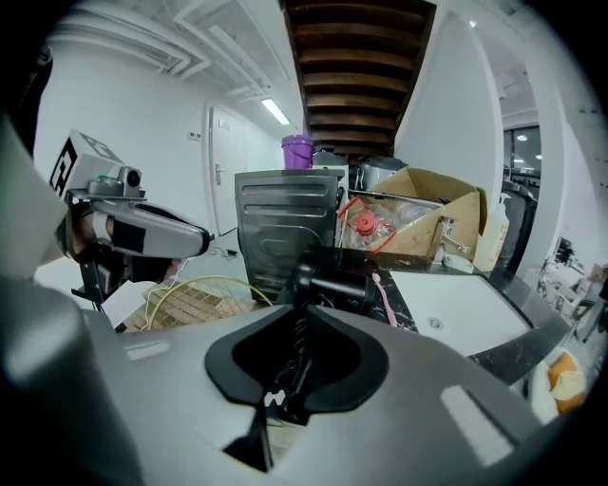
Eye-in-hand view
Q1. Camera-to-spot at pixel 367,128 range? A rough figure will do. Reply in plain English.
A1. Close to 168 centimetres.

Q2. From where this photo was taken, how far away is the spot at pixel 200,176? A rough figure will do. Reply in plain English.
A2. 171 centimetres, roughly.

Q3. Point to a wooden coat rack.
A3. I can't find the wooden coat rack in this picture.

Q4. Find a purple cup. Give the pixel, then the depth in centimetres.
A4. 296,153, 65 centimetres

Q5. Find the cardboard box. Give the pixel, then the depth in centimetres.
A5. 416,238, 46 centimetres

